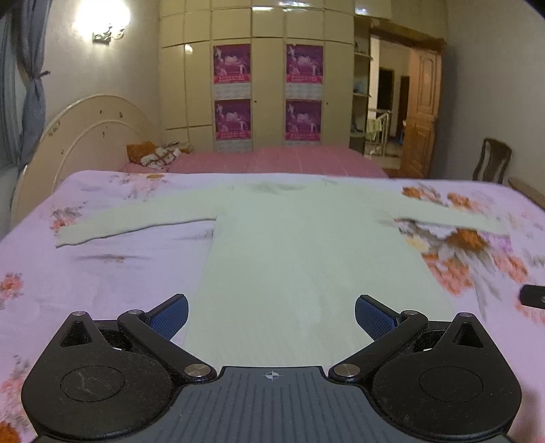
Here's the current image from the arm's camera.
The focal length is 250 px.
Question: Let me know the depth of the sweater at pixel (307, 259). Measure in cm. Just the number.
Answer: 40.3

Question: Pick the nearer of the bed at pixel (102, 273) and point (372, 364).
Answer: point (372, 364)

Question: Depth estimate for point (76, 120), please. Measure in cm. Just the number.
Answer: 100.5

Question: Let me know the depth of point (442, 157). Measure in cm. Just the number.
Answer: 254.2

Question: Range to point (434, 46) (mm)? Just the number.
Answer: 1908

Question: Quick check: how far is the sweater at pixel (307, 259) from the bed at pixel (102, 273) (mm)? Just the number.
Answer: 343

